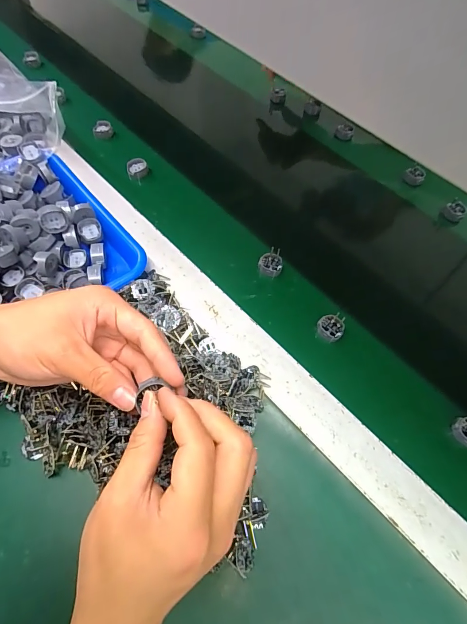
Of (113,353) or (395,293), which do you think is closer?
(113,353)

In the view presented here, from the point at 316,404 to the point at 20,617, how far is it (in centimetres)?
29.0

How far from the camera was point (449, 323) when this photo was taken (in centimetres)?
68.0

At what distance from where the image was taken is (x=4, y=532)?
0.287 m

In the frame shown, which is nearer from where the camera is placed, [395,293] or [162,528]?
[162,528]

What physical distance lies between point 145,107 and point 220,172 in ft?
0.838

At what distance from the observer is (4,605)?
26.3 centimetres

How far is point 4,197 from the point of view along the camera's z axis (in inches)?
15.79

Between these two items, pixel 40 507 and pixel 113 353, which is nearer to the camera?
pixel 113 353

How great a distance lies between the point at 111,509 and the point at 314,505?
0.198 meters

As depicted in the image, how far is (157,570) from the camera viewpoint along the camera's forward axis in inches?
6.30

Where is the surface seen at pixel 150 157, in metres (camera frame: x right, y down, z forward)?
(-0.121, -0.226, 0.513)

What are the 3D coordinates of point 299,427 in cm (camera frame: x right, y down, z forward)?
(6.4, 11.2, 33.9)

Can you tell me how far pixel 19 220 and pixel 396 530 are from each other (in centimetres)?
47.3

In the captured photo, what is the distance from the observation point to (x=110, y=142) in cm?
54.0

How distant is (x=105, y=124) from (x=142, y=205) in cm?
16.4

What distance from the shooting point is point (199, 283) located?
41.2cm

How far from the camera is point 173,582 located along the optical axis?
0.531 feet

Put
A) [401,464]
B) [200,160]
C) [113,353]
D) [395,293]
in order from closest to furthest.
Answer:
[113,353], [401,464], [395,293], [200,160]

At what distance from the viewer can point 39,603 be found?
0.867 feet

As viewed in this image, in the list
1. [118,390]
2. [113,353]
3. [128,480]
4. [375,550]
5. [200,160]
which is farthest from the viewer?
[200,160]

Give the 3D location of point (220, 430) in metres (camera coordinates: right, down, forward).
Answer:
(-0.007, 0.068, 0.200)

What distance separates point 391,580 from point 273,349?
21.7 cm
